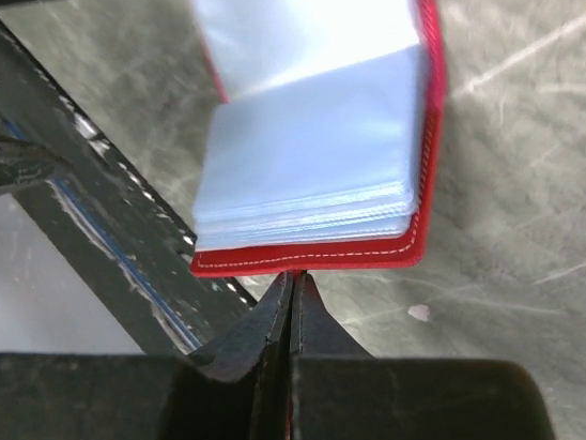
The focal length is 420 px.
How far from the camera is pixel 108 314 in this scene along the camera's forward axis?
323mm

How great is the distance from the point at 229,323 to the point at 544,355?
168mm

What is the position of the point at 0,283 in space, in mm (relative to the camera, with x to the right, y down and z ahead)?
(-286, 62, 417)

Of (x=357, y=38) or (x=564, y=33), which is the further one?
(x=357, y=38)

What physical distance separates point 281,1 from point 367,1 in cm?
3.5

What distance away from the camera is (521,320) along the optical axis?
0.531 feet

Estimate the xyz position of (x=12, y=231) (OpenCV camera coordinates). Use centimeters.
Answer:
(-24.0, 1.0, 36.6)

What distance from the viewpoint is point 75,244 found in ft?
1.034

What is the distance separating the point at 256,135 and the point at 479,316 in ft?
0.387

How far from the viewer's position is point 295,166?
14.9 centimetres

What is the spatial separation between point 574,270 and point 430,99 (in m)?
0.081

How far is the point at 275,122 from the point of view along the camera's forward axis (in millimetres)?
163

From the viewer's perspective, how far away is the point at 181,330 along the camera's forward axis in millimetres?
279

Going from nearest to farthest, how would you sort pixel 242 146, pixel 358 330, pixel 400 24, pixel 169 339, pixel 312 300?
pixel 312 300, pixel 400 24, pixel 242 146, pixel 358 330, pixel 169 339

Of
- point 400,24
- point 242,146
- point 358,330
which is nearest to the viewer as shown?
point 400,24

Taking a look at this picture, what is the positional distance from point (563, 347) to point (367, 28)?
14.1 cm

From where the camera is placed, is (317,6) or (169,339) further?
(169,339)

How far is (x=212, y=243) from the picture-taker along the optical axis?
16.8 cm

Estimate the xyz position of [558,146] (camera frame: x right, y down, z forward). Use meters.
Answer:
(0.090, -0.025, 0.138)

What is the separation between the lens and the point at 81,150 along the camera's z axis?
281mm

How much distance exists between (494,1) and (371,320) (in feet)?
0.457

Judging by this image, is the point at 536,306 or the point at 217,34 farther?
the point at 217,34

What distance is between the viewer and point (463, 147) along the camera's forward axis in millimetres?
155
